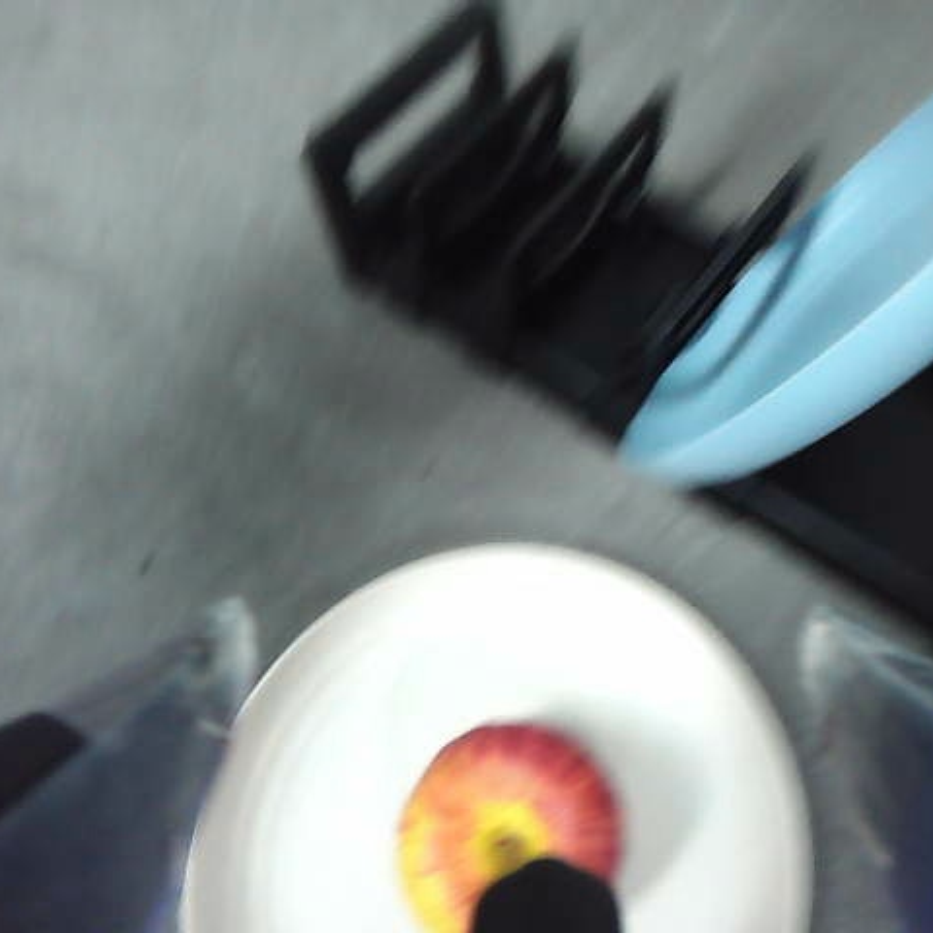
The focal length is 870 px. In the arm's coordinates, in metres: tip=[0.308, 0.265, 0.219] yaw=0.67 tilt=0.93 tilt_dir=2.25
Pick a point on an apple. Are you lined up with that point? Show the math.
Apple: at (508, 827)
Where the gripper would land, going straight down: (531, 808)
Offset right in the picture ≈ -0.007 m
Offset up in the picture ≈ -0.004 m
Picture right, in the arm's axes = (cos(yaw), sin(yaw)) = (cos(0.67), sin(0.67)) = (0.784, 0.621)
Picture up, in the arm's axes = (-sin(yaw), cos(yaw)) = (-0.621, 0.784)
Move = offset right × picture right + offset up × picture up = -0.007 × (0.784, 0.621) + (-0.004) × (-0.621, 0.784) = (-0.003, -0.007) m
New position = tip + move = (0.308, 0.265) + (-0.003, -0.007) = (0.305, 0.258) m
Distance to move = √((-0.003)² + (-0.007)²) = 0.008 m
Lined up (within 0.02 m)? 0.008 < 0.02, so yes
